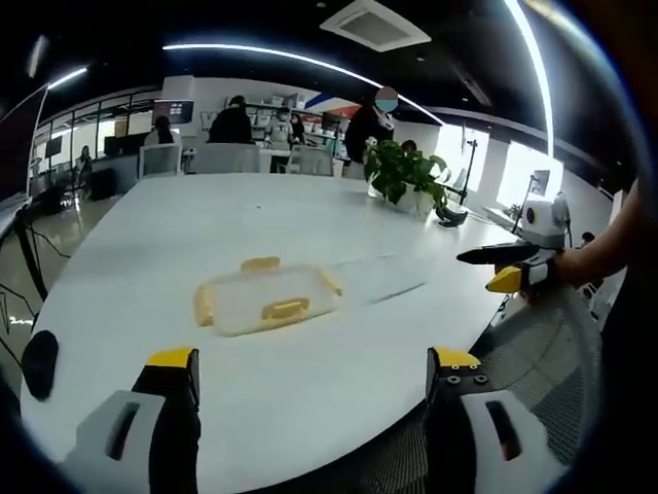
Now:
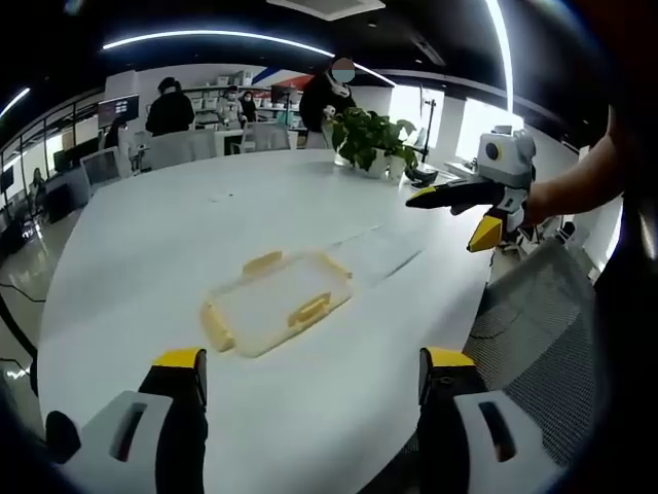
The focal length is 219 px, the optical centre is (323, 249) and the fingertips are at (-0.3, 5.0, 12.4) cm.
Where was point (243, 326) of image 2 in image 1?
[225, 311]
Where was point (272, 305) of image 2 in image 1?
[258, 300]
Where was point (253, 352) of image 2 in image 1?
[227, 332]
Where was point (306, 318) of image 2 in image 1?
[281, 316]
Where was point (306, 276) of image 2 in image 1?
[295, 282]
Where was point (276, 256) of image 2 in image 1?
[273, 261]
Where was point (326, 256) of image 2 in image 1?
[321, 271]
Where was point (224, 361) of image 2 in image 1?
[201, 334]
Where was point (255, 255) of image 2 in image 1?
[254, 256]
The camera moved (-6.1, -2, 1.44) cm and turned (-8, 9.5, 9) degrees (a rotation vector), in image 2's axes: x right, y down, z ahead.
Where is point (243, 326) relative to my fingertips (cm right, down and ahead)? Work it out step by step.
Match in image 1: (225, 311)
Lens distortion: small
Corrected for the turn = (225, 311) rotated by (8, -9.5, -9) degrees = (192, 301)
Disparity in x = 192 − 243 = -51 px
Pixels from centre = 192 − 323 = -131 px
Depth = (focal length × move right − pixels from centre × move ahead) / disparity = (219 × (-6.1) − (-131) × 1.44) / (-51) = (-1335.9 − (-188.64)) / (-51) = -1147.26 / (-51) = 22.5 cm
Right of the camera ≈ -9.0 cm
Down from the camera ≈ 8.7 cm
Offset = (right, down, depth) − fingertips = (-9.0, 8.7, 22.5) − (-0.3, 5.0, 12.4) = (-8.7, 3.7, 10.1) cm
Is that point where the fingertips would close? no
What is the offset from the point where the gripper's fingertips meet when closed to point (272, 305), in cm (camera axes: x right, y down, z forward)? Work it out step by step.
Match in image 1: (258, 300)
Lens distortion: small
Corrected for the turn = (258, 300) rotated by (8, -9.5, -9) degrees = (225, 283)
Disparity in x = 225 − 272 = -47 px
Pixels from centre = 225 − 323 = -98 px
Depth = (focal length × move right − pixels from centre × move ahead) / disparity = (219 × (-6.1) − (-98) × 1.44) / (-47) = (-1335.9 − (-141.12)) / (-47) = -1194.78 / (-47) = 25.4 cm
Right of the camera ≈ -6.1 cm
Down from the camera ≈ 6.8 cm
Offset = (right, down, depth) − fingertips = (-6.1, 6.8, 25.4) − (-0.3, 5.0, 12.4) = (-5.8, 1.8, 13.0) cm
Is that point where the fingertips would close? no
